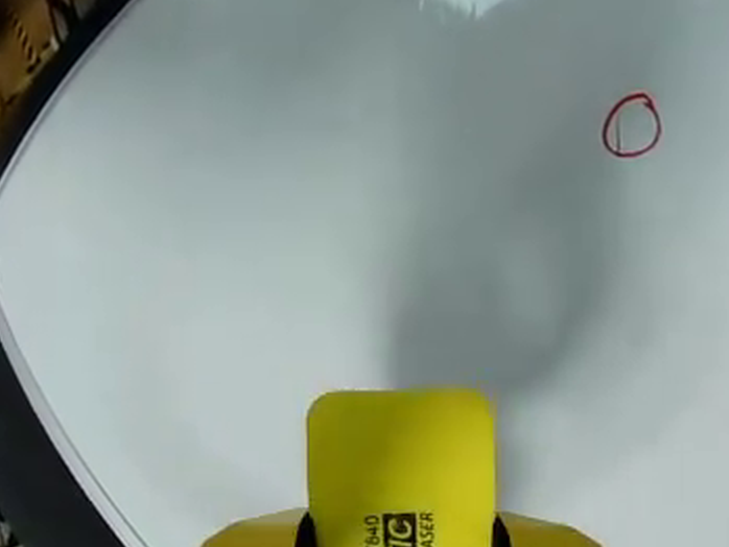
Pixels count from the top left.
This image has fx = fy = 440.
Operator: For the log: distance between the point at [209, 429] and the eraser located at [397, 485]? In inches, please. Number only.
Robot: 5.5
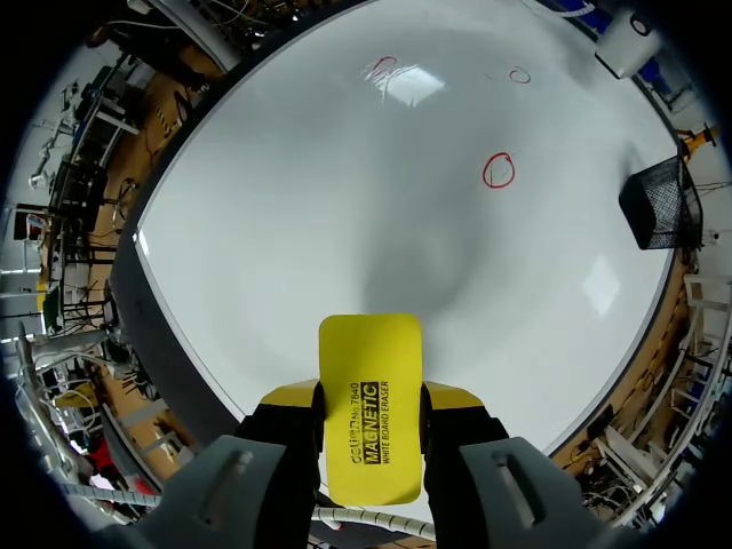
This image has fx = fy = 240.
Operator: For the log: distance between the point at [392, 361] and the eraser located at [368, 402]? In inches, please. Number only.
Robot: 0.8
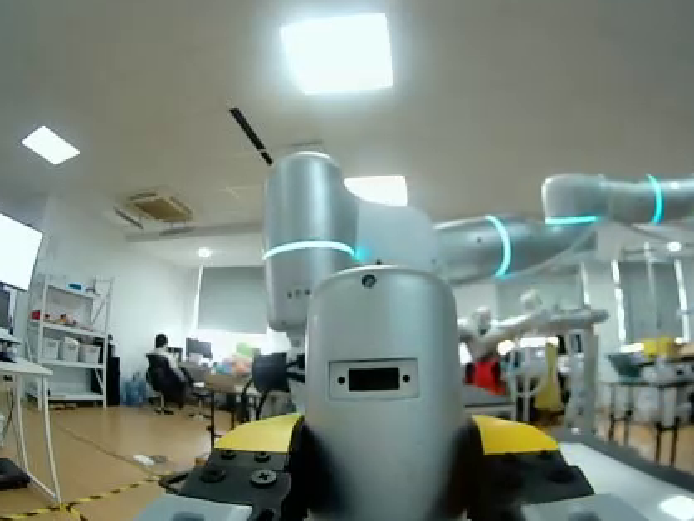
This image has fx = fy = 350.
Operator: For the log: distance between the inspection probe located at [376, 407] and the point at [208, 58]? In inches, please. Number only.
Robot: 94.9
